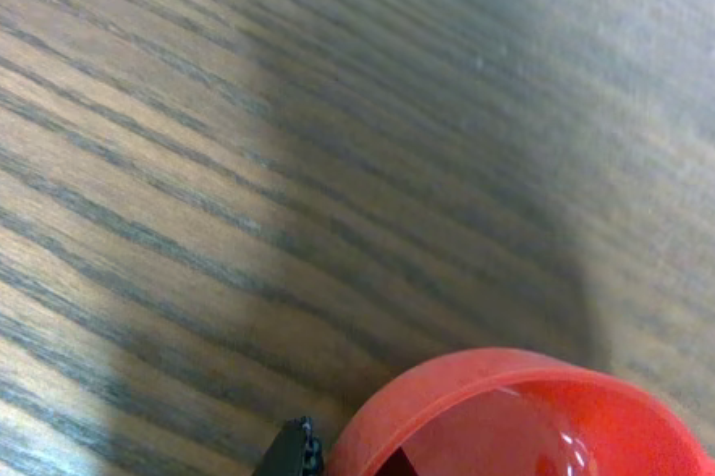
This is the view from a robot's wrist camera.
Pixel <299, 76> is 0 millimetres above the table.
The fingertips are 16 millimetres off the table.
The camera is 114 millimetres above the table.
